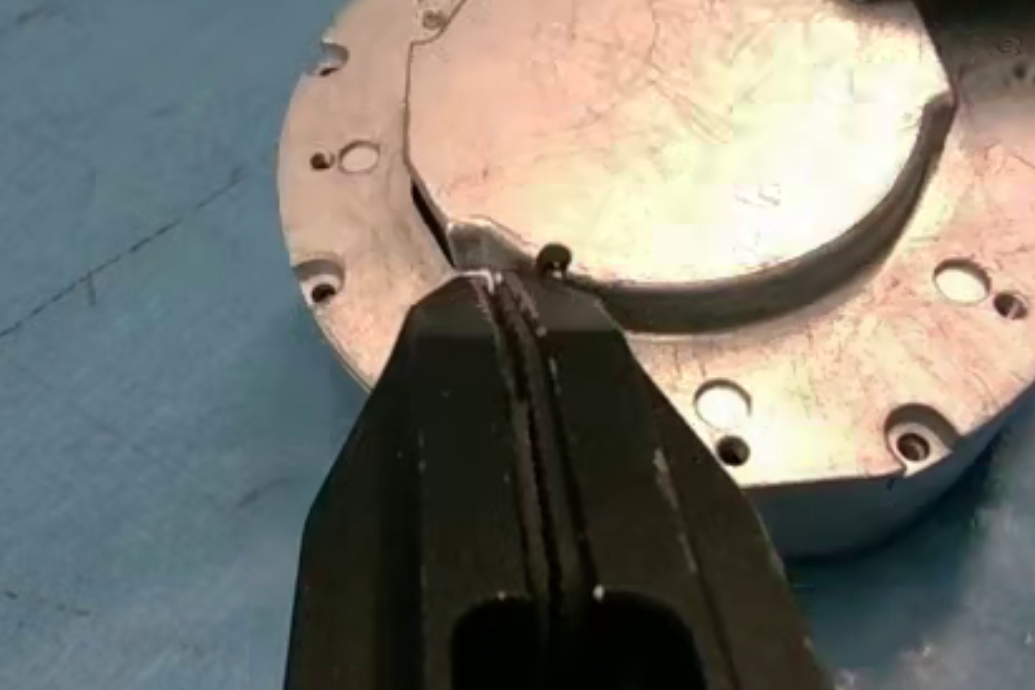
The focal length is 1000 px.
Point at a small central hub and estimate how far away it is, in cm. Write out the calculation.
Pixel: (653, 99)
Edge pixels: (409, 118), (948, 118)
Span in pixels = 948 - 409 = 539 px
Physical span ~ 6.1 cm
Distance from the camera = focal length * physical span / span in pixels = 1000 * 6.1 / 539 = 11.3 cm
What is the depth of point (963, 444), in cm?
9.6
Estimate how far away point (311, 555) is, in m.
0.07
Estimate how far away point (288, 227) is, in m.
0.12
